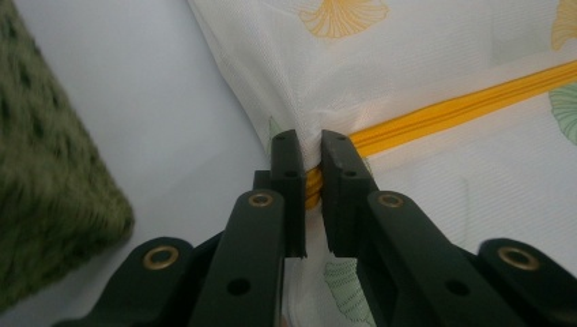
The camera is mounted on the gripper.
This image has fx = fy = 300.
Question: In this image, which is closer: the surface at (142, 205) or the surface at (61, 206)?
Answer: the surface at (61, 206)

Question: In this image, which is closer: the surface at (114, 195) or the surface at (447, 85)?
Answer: the surface at (114, 195)

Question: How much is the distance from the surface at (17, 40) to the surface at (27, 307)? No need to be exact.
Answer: 10 cm

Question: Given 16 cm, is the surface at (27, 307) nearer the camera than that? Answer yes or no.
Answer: yes

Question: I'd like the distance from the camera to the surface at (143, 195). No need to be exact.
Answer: 11 cm

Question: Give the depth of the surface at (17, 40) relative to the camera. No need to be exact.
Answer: 11 cm

